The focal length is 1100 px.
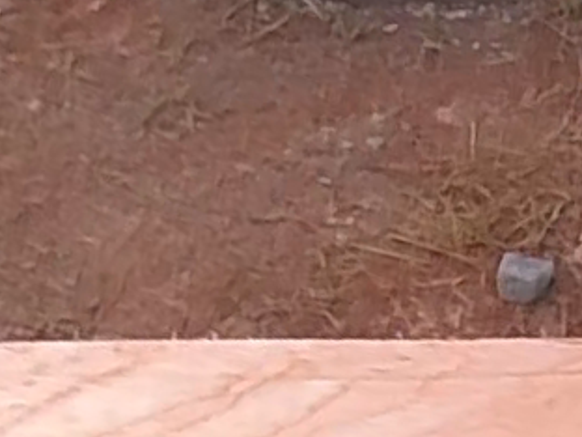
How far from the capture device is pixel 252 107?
39.25 inches

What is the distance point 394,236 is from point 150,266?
0.604 feet

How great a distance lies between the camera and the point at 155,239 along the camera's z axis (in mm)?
880

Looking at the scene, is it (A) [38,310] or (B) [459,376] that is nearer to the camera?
(B) [459,376]

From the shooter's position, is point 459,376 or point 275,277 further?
point 275,277

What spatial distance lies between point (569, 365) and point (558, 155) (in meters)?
0.43

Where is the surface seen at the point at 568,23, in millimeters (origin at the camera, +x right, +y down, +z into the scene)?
(260, -185, 1014)

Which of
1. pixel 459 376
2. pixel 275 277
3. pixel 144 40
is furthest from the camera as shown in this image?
pixel 144 40

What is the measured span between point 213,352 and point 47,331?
1.124 ft

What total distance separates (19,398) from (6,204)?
0.45 m

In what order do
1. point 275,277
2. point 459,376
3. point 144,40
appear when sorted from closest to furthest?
point 459,376 → point 275,277 → point 144,40

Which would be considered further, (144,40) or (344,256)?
(144,40)

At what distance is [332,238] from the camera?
85.4 cm

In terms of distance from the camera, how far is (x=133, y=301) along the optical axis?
2.711ft

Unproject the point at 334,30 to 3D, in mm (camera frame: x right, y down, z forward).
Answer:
(42, -177, 1048)

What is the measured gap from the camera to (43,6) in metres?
1.16

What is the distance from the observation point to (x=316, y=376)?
49.4 centimetres

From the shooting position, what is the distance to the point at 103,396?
0.50 metres

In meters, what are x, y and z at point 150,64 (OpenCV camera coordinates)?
(-0.128, -0.143, 1.056)

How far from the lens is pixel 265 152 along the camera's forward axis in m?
0.95

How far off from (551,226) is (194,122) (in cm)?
33.4

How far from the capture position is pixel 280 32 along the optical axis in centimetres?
106.3

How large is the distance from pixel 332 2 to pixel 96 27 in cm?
23.5
